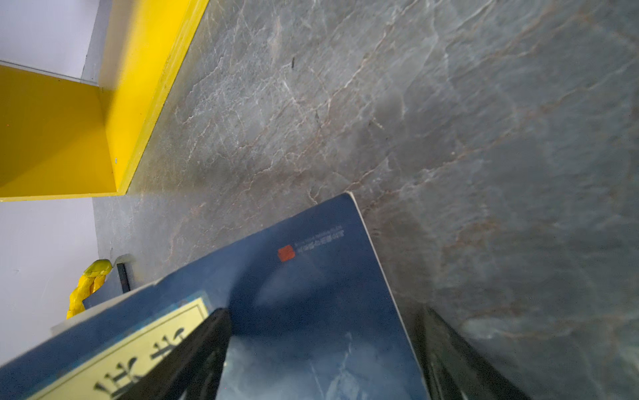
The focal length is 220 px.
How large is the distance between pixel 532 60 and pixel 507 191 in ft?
0.131

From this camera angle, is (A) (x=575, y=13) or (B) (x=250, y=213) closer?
(A) (x=575, y=13)

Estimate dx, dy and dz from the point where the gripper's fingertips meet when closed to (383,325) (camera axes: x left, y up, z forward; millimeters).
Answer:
(-28, -4, 5)

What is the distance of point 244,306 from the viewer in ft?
0.324

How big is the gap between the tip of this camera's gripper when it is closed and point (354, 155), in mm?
72

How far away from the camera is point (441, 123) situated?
0.290 ft

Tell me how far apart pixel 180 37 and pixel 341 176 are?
20.3 centimetres

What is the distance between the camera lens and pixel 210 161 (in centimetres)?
19.8

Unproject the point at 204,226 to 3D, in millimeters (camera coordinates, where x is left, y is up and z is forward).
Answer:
(111, -30, 211)

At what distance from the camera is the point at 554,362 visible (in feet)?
0.237

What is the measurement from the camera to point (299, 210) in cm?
13.7

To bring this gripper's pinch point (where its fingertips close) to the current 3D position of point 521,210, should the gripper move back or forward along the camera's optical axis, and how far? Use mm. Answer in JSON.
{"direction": "back", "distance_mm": 19}

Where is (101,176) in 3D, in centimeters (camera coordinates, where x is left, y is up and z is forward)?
(34.9, 2.4, 35.3)

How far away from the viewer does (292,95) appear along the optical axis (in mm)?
135

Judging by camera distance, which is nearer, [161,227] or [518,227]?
[518,227]

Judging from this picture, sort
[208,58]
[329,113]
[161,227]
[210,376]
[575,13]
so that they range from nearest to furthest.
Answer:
[575,13], [210,376], [329,113], [208,58], [161,227]

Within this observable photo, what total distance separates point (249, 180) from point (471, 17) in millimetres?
146

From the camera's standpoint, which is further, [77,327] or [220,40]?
[220,40]

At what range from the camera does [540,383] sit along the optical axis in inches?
2.93

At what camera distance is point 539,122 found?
0.072m

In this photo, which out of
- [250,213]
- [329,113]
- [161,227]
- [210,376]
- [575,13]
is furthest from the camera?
[161,227]

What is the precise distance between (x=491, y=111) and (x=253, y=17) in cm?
15.6

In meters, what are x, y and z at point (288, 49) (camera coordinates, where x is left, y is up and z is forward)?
(0.021, 0.081, 0.135)

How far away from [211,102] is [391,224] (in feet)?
0.582

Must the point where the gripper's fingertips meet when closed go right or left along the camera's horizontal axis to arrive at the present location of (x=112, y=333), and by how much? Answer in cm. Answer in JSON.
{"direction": "left", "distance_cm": 8.3}

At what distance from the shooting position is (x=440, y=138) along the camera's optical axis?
8.9 cm

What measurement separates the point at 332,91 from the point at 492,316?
0.373ft
